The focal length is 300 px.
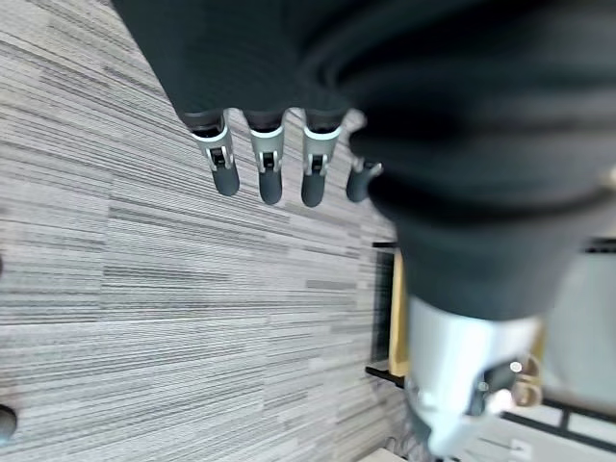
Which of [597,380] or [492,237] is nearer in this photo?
[492,237]

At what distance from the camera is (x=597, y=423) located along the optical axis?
39.50 inches

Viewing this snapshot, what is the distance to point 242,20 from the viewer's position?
0.183 ft

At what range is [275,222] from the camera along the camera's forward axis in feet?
3.010

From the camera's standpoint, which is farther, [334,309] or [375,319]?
[375,319]

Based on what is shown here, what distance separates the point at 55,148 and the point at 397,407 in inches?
65.49

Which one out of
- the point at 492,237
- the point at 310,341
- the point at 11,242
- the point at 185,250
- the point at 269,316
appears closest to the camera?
the point at 492,237

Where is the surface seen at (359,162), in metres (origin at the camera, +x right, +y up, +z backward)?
(0.018, 0.038, -0.129)

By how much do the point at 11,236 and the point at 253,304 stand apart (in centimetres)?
52.5

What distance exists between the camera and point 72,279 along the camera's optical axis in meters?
0.557

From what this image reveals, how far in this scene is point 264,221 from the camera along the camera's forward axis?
88.5cm

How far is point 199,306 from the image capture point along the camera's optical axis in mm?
744

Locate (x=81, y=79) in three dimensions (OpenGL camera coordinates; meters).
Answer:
(-0.434, 0.315, -0.552)

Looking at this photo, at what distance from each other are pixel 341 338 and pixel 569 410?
814 mm

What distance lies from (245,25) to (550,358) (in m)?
1.422

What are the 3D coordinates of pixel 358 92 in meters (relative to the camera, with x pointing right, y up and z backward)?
(0.008, 0.033, -0.063)

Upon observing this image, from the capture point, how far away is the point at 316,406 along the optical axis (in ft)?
3.524

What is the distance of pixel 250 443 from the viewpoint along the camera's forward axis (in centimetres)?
86.9

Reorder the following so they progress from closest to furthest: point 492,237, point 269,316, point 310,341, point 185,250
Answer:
point 492,237 → point 185,250 → point 269,316 → point 310,341

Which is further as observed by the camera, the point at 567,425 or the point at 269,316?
the point at 567,425

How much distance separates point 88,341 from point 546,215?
28.77 inches

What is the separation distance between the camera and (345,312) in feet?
3.925

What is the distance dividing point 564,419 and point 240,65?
4.857 feet
